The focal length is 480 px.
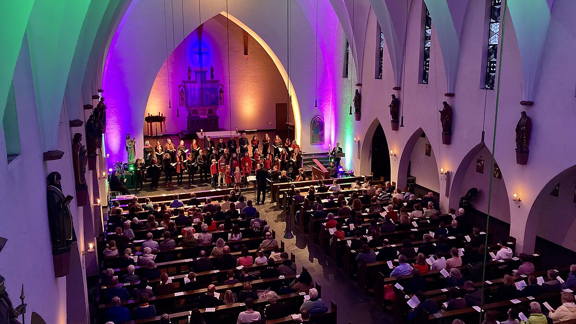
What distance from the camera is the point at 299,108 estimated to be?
74.8 feet

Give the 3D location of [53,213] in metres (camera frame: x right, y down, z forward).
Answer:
(-2.79, 0.61, 5.75)

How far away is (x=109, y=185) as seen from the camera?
17406 millimetres

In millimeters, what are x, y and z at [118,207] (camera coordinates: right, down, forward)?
(-4760, 1266, 13602)

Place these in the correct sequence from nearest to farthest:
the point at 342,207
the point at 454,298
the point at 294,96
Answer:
the point at 454,298, the point at 342,207, the point at 294,96

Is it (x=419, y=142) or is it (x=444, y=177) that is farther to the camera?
(x=419, y=142)

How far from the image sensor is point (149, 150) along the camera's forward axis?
64.7 feet

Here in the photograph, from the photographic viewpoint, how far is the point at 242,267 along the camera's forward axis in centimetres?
1024

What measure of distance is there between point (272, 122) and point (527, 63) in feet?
58.9

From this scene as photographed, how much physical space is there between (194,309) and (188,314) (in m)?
0.75

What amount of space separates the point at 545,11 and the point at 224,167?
11817 millimetres

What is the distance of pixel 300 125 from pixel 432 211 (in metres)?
10.4

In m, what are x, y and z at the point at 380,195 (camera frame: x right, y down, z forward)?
(2.97, 1.06, 15.57)

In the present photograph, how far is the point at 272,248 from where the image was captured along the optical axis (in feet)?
36.9

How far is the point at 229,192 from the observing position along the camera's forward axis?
53.5 ft

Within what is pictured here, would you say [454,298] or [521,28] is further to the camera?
[521,28]

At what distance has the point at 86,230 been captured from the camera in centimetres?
1089

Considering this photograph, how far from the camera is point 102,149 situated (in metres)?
17.2

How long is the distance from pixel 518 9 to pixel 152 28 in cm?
1459

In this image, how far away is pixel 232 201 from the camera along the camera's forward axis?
14.8 meters

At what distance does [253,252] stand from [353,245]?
7.77ft

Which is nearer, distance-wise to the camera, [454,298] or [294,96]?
[454,298]

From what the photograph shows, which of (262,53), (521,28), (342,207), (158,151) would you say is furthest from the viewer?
(262,53)
